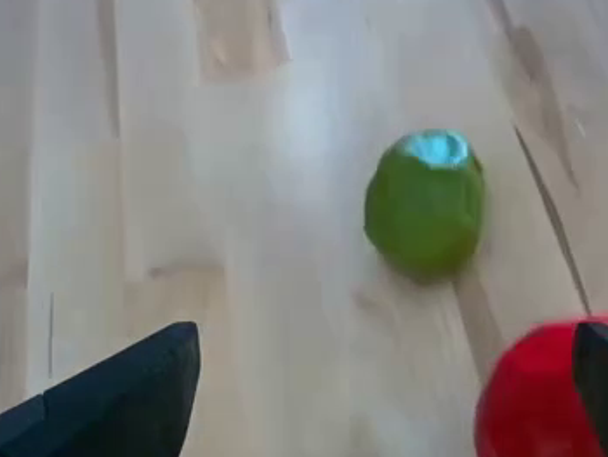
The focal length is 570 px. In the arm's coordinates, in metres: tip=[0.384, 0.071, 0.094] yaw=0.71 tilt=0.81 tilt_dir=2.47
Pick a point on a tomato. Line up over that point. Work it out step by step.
Tomato: pixel (556, 426)
Going straight down, the gripper lands at: (431, 430)
Offset right in the picture ≈ 0.033 m
Offset up in the picture ≈ -0.007 m
Picture right, in the arm's axes = (cos(yaw), sin(yaw)) = (cos(0.71), sin(0.71)) = (0.758, 0.652)
Picture up, in the arm's axes = (-sin(yaw), cos(yaw)) = (-0.652, 0.758)
Move = offset right × picture right + offset up × picture up = 0.033 × (0.758, 0.652) + (-0.007) × (-0.652, 0.758) = (0.030, 0.016) m
New position = tip + move = (0.384, 0.071) + (0.030, 0.016) = (0.414, 0.087) m
Distance to move = √(0.030² + 0.016²) = 0.034 m
Lined up before moving (within 0.02 m)? 0.034 ≥ 0.02, so no
